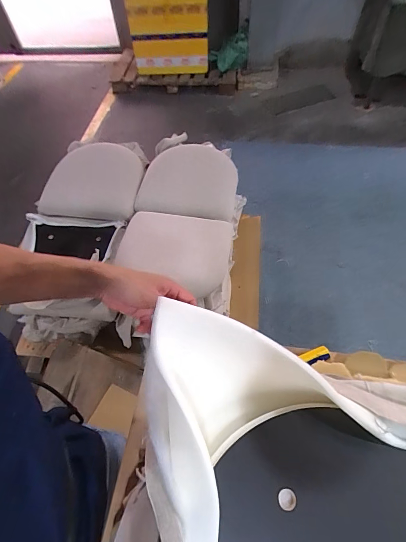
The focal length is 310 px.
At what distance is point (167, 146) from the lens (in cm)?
163.1

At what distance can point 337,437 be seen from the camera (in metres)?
0.394

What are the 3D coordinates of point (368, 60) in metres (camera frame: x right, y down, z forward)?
(1.061, -1.351, 2.023)

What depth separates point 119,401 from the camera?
4.215 feet

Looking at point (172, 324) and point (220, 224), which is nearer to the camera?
point (172, 324)

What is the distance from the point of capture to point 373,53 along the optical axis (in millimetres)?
2031

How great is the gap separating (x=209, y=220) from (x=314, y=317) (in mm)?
754

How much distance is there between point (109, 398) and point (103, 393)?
0.040 meters

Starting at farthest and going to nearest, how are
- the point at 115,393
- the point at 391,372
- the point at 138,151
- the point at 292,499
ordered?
1. the point at 138,151
2. the point at 115,393
3. the point at 391,372
4. the point at 292,499

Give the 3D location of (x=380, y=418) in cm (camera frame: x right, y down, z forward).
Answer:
(22.2, 18.5, 39.3)

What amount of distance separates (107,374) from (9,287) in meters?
1.035

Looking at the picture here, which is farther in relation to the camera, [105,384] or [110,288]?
[105,384]

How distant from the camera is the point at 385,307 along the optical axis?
5.483 feet

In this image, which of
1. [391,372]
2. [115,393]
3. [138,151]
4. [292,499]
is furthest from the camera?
[138,151]

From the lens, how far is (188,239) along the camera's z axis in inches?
56.39

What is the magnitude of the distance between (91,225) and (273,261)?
1.046 meters

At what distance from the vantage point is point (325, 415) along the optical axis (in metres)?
0.405

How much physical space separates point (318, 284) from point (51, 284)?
1.588 meters

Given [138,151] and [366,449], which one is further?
[138,151]

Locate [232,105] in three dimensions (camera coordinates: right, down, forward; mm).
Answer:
(221, -1255, 2393)

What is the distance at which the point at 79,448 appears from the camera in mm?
425

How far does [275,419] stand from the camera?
0.397 metres

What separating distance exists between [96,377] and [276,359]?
1134 millimetres
